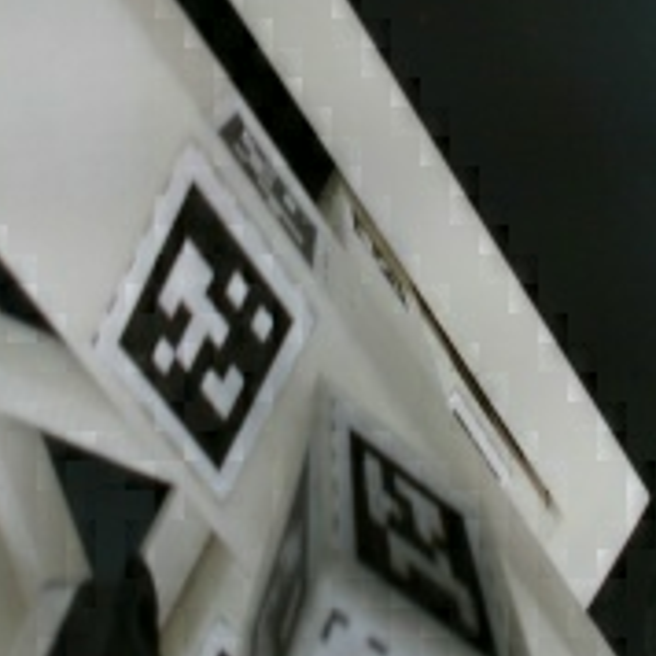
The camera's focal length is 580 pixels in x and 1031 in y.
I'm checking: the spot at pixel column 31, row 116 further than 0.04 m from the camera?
yes

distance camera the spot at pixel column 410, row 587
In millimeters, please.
Close to 70 mm.

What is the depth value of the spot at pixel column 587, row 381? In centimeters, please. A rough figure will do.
It's 20 cm away.

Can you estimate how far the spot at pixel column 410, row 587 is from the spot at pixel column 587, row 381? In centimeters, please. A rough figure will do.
Estimated: 15 cm.

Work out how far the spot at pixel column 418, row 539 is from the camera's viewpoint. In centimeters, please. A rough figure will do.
About 8 cm.

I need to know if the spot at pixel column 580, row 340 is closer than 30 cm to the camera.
yes

